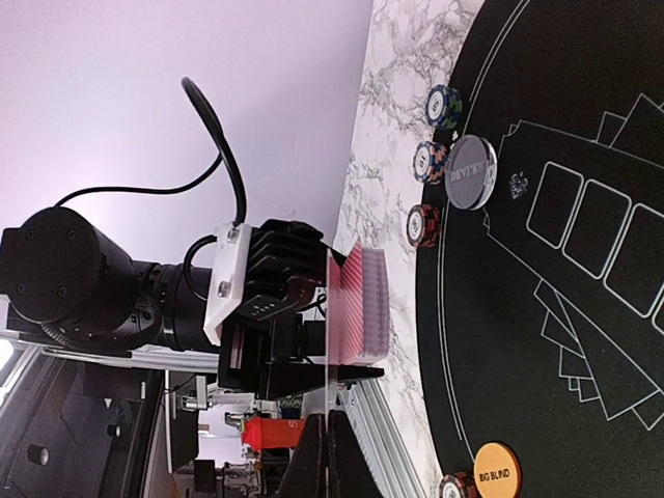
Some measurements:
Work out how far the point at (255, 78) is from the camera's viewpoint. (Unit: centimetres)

~60.3 centimetres.

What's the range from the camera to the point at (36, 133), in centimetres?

~57.0 centimetres.

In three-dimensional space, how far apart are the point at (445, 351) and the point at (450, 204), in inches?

~5.0 inches.

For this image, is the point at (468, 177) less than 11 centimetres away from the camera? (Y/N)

N.

